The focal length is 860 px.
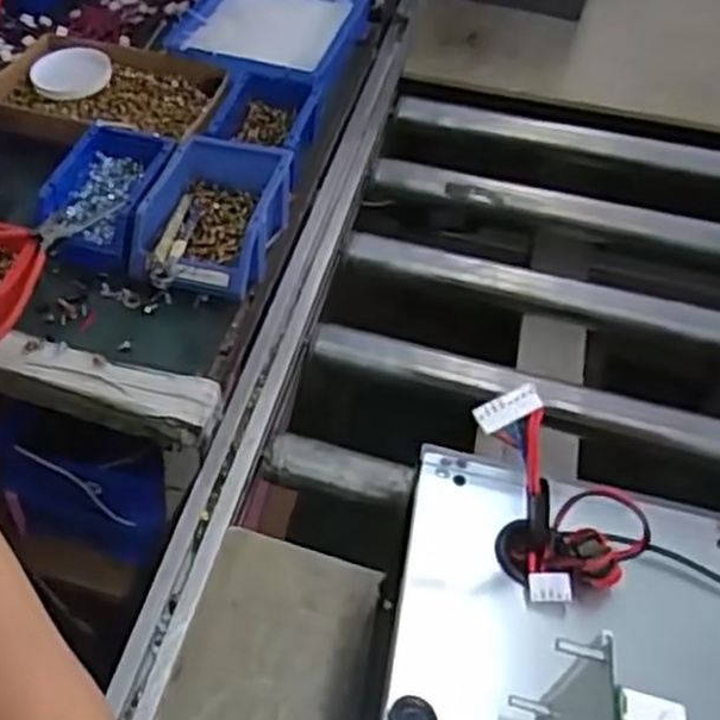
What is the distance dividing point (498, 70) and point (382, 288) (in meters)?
0.436

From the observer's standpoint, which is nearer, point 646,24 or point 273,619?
point 273,619

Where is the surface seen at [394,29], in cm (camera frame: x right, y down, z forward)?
(4.7, -49.3, 127.8)

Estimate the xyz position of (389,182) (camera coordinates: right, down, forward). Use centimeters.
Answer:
(3.2, -22.5, 109.3)

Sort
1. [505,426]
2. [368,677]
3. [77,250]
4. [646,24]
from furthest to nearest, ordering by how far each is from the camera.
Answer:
1. [646,24]
2. [77,250]
3. [368,677]
4. [505,426]

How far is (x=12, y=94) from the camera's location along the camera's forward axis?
980 millimetres

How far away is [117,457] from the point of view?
0.894m

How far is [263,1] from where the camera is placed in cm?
118.3

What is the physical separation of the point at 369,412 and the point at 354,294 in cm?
35.1

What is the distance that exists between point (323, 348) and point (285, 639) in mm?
319

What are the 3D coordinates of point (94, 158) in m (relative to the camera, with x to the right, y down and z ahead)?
(-0.292, -0.221, 0.898)

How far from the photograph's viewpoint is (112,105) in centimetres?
99.6

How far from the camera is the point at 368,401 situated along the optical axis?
132.5cm

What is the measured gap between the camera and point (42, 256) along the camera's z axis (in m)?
0.787

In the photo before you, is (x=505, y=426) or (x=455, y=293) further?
(x=455, y=293)

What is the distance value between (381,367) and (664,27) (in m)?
0.765

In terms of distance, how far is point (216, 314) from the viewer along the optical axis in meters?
0.821

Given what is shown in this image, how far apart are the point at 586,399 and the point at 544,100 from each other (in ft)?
1.637

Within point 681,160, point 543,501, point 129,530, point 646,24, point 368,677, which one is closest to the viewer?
point 543,501

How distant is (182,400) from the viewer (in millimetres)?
759

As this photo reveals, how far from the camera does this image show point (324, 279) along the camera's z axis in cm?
95.6

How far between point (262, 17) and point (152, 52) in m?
0.219

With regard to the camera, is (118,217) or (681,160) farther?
(681,160)
